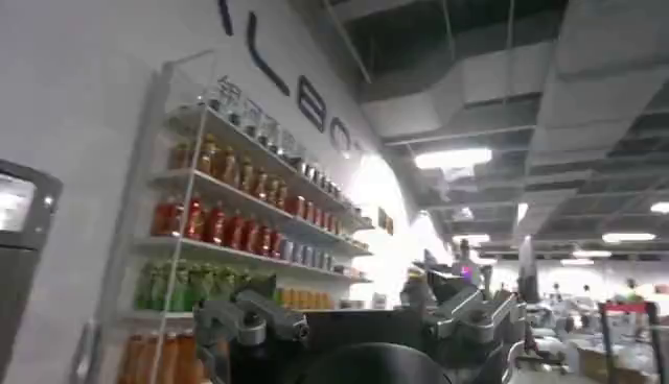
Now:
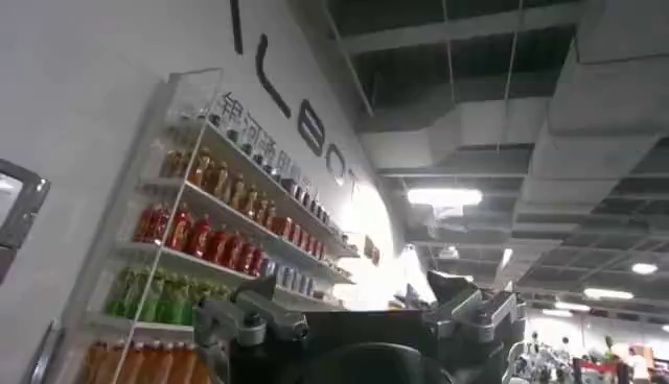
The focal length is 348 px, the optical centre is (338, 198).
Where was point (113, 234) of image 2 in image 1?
[131, 230]
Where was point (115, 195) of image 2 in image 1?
[127, 193]
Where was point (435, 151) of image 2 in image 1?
[439, 113]
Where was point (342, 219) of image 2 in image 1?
[353, 192]
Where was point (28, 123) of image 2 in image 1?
[30, 130]
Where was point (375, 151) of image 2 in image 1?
[379, 120]
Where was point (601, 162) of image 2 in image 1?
[614, 103]
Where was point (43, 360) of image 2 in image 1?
[84, 359]
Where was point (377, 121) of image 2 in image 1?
[378, 89]
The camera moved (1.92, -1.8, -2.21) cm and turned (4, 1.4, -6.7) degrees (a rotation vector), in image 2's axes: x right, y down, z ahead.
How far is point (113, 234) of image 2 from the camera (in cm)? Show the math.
In image 1: (131, 230)
Lens distortion: small
Corrected for the turn = (131, 230) rotated by (-4, -1.4, 6.7) degrees = (114, 230)
Disparity in y = 230 - 234 = -4 px, too small to triangulate
Depth ≈ 159.5 cm
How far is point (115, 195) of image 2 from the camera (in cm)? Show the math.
In image 1: (127, 193)
Lens distortion: small
Corrected for the turn = (127, 193) rotated by (-4, -1.4, 6.7) degrees = (116, 192)
Disparity in y = 192 - 195 = -3 px, too small to triangulate
Depth ≈ 167.8 cm
